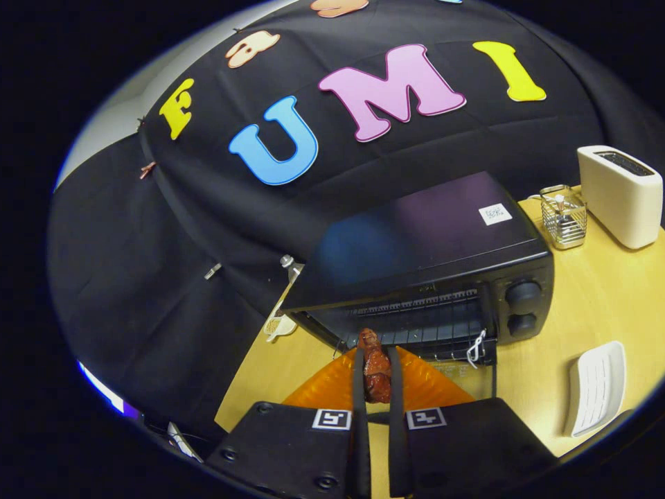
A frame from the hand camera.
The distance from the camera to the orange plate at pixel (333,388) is 9 cm.
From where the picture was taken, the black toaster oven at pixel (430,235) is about 22 cm away.
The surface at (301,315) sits 31 cm from the camera.
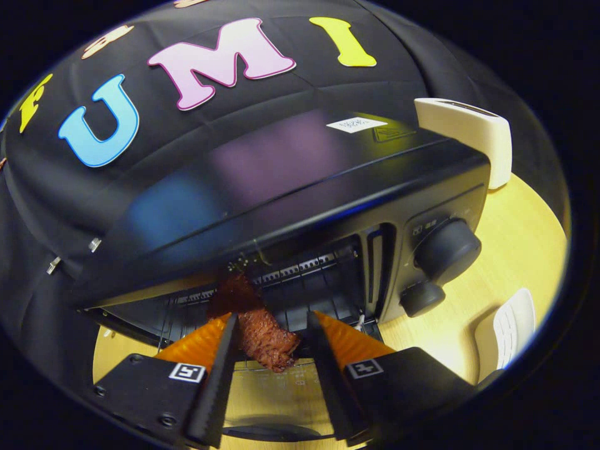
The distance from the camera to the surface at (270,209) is 8 cm.
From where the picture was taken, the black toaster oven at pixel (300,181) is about 9 cm away.
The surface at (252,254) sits 7 cm from the camera.
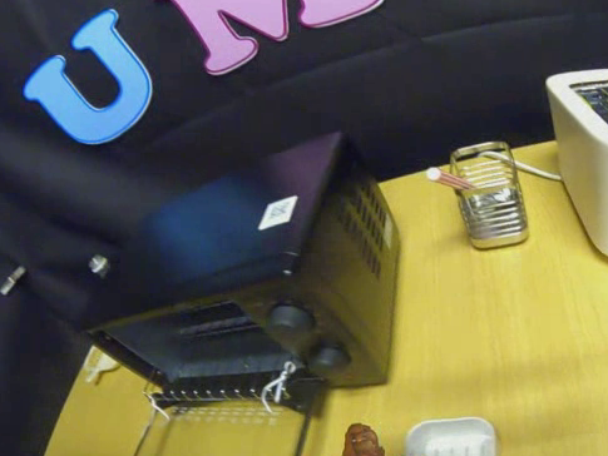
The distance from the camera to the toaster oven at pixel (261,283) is 29 cm.
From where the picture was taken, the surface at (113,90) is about 76 cm away.
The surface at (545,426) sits 25 cm from the camera.
